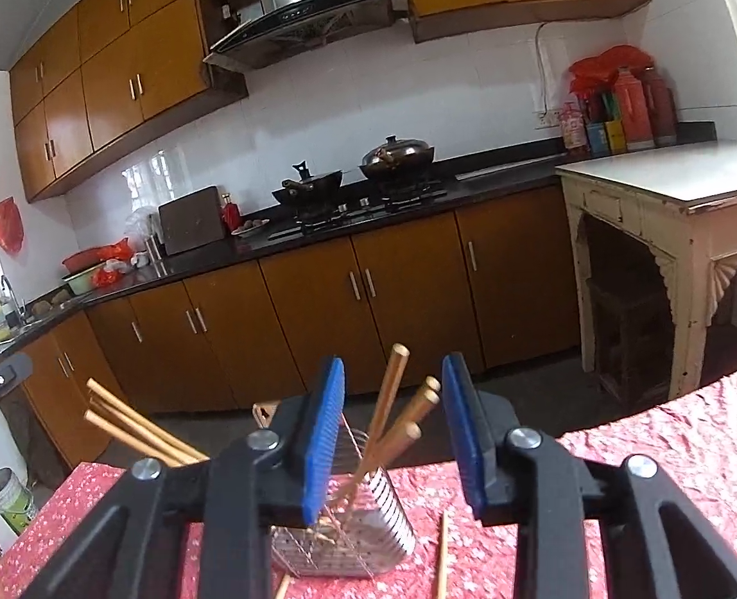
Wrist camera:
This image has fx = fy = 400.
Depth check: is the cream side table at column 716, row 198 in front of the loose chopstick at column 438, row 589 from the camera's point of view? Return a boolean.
false
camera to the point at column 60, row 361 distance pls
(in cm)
150.5 cm
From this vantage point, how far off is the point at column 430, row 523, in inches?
13.9 in
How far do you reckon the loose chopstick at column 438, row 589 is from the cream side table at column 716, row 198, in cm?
69.0 cm
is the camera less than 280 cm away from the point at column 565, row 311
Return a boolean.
true
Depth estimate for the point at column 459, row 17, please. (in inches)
51.3 in
